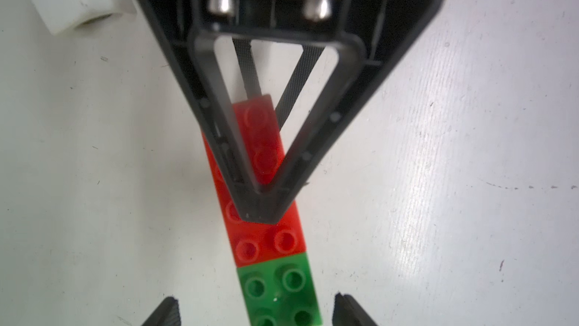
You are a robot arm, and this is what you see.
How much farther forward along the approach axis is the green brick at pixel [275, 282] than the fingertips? The green brick at pixel [275, 282] is 1.3 cm ahead.
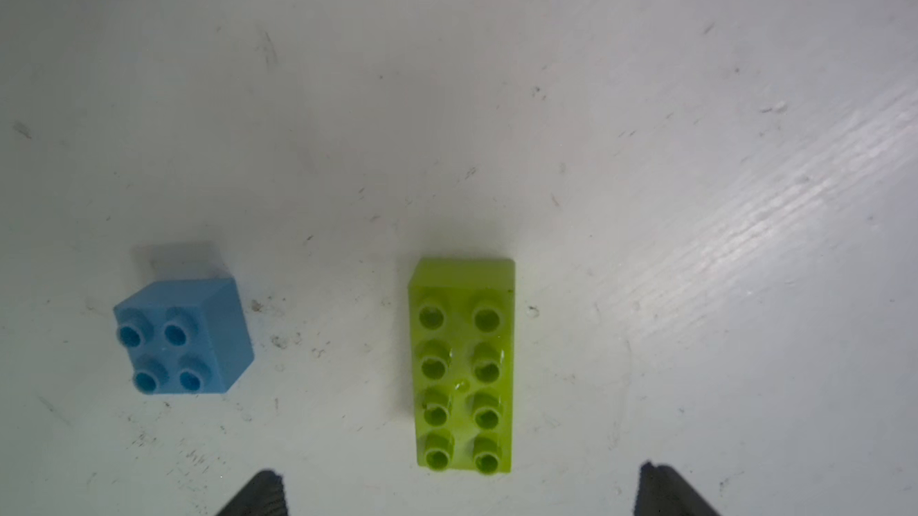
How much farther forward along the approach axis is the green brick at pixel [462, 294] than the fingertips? The green brick at pixel [462, 294] is 4.9 cm ahead.
